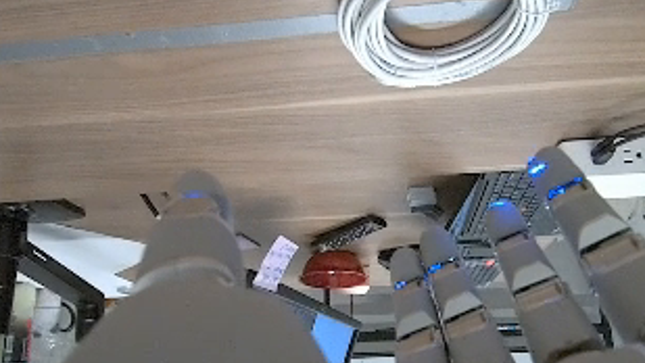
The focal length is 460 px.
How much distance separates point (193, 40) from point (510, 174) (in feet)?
1.468

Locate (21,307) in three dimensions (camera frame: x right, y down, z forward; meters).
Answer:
(-0.743, 0.299, 1.210)

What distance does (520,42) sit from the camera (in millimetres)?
358

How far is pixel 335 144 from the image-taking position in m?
0.548

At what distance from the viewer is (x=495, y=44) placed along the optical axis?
36.8cm

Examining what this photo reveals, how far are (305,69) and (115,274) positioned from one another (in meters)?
0.947

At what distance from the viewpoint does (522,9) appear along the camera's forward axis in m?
0.334

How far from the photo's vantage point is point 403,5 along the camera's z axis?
368 millimetres

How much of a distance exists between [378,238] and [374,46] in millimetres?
581

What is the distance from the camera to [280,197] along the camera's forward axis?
0.720m

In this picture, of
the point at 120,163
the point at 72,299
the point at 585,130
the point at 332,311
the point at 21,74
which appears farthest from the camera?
the point at 332,311

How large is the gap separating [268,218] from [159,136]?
29.8 centimetres

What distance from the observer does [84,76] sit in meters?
0.454

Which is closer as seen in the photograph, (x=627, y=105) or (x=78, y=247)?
(x=627, y=105)

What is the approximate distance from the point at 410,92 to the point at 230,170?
0.257m

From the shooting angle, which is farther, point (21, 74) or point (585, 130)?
point (585, 130)

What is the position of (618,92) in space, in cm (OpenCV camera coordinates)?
(29.6, -8.0, 44.9)

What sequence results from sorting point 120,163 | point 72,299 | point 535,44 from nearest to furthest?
point 535,44 < point 120,163 < point 72,299

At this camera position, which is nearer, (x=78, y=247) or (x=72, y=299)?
(x=72, y=299)

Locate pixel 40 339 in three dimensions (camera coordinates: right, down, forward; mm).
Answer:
(-727, 386, 1244)

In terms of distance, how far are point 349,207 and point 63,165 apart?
38.9 centimetres

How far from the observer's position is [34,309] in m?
1.238

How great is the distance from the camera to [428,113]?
1.612ft
